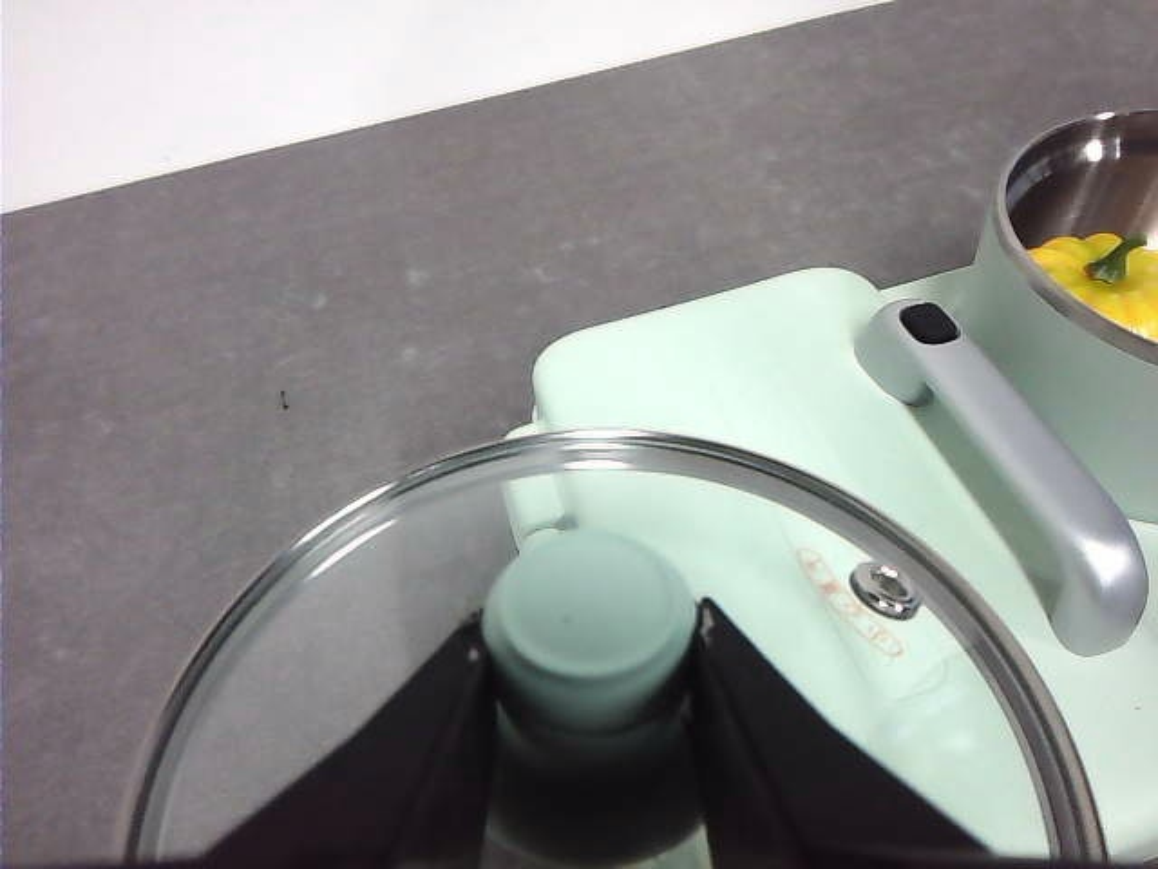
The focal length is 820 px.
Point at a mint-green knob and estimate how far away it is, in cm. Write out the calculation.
Position in the image: (588, 616)
Opposite edges: (546, 727), (621, 539)
Size in pixels = √((621 - 546)² + (727 - 539)²) = 202 px
Physical size ≈ 2.9 cm
Distance = focal length × physical size / size in pixels = 820 × 2.9 / 202 = 11.8 cm
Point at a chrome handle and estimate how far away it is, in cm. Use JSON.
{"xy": [1082, 562], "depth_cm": 24.9}
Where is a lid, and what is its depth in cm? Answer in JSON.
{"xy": [657, 524], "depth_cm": 19.7}
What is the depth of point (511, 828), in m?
0.115
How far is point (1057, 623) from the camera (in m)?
0.263
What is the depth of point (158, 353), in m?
0.515
